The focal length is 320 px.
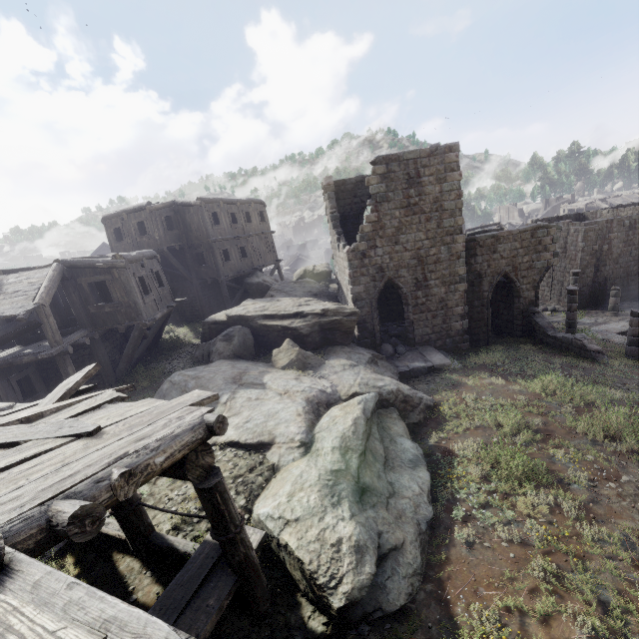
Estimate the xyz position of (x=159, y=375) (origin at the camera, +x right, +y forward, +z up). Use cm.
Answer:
(-751, 1497, -264)

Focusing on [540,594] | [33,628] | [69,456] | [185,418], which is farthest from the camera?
[540,594]

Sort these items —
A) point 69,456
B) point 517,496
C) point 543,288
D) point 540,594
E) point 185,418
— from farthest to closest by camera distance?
point 543,288 → point 517,496 → point 540,594 → point 185,418 → point 69,456

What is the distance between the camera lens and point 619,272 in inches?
1028

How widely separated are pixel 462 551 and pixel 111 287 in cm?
1507

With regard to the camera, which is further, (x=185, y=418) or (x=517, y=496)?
(x=517, y=496)

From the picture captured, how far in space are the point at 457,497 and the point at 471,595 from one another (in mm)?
2184

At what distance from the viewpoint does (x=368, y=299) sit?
16469 millimetres

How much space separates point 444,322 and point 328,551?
13.9 metres

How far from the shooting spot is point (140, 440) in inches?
149

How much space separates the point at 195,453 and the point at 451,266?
15383mm

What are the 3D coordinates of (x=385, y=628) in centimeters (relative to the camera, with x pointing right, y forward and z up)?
(106, 511, -495)

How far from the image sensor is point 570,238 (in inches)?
1003

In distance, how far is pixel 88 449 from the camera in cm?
363

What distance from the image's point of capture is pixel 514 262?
17.8 meters

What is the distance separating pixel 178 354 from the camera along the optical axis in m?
17.6

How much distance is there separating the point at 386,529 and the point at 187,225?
905 inches

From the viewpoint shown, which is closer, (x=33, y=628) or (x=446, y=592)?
(x=33, y=628)

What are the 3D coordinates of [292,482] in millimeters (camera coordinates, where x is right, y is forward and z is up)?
(-584, 6797, -3473)

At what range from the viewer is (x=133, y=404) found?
505 centimetres

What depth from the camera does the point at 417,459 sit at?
8664mm

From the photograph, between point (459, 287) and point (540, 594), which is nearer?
point (540, 594)

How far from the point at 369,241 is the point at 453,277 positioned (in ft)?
15.9
